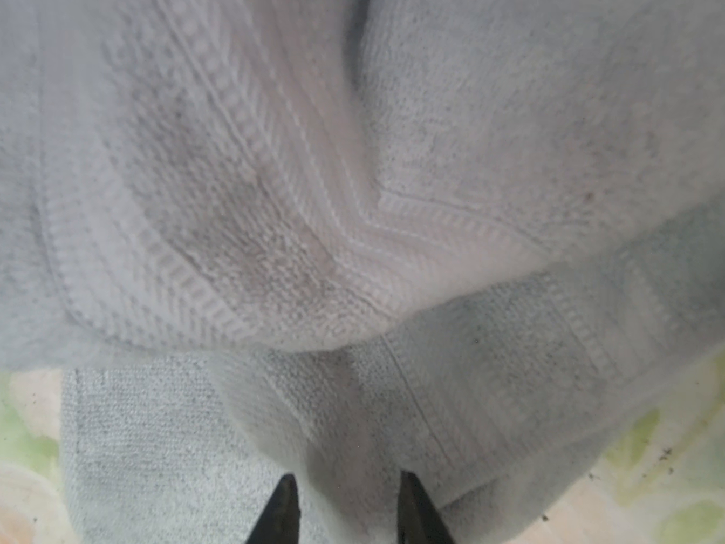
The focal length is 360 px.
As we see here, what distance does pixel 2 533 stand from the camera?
13.1 cm

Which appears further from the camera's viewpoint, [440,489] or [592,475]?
[592,475]

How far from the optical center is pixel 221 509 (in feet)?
0.385

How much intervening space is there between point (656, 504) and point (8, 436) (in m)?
0.239

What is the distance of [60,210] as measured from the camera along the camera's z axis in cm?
5.7

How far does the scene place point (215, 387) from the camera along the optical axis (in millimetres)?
113

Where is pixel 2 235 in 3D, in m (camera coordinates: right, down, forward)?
(-0.061, -0.006, 0.059)

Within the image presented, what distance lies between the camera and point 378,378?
108mm

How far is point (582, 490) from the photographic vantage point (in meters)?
0.132

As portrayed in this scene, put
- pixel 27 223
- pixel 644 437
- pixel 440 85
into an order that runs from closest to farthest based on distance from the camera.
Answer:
1. pixel 27 223
2. pixel 440 85
3. pixel 644 437

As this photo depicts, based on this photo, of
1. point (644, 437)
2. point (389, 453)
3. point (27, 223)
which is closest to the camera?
point (27, 223)

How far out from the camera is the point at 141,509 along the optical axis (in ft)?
0.385

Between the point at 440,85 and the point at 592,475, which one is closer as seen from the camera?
the point at 440,85

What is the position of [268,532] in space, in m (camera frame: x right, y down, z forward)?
(-0.018, 0.048, 0.068)

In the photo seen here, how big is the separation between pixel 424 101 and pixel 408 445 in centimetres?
8.7

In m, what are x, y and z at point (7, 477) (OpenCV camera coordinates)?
(-0.133, 0.072, 0.128)

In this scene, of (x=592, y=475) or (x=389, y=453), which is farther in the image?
(x=592, y=475)

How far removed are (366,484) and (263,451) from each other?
0.033 m

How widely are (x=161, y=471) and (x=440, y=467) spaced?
9.1 cm

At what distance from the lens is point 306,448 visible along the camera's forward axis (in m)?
0.106

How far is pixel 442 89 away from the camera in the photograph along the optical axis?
84 millimetres

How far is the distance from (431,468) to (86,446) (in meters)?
0.114

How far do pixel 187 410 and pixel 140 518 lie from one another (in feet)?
0.134
